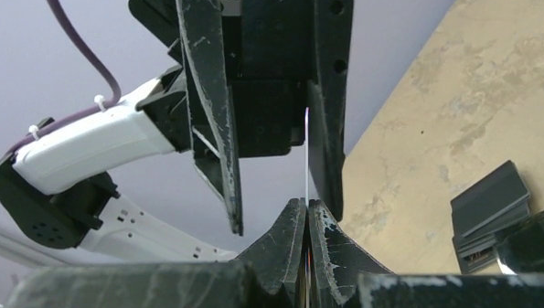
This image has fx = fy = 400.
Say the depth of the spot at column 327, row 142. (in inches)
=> It's about 7.4 inches away.
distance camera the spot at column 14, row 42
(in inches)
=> 27.6 inches, roughly.
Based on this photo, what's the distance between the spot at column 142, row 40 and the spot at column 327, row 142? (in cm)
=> 64.3 centimetres
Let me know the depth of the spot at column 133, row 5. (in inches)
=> It's about 11.8 inches away.
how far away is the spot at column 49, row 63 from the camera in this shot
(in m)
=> Approximately 0.718 metres.
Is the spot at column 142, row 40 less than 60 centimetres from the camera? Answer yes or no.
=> no
